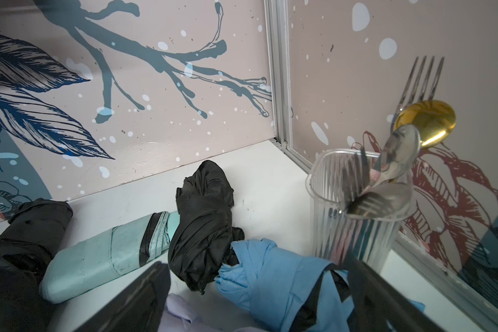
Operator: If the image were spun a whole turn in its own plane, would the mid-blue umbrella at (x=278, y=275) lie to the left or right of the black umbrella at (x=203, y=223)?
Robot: Right
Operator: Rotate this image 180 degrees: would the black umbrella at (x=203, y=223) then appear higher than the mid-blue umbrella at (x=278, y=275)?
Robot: No
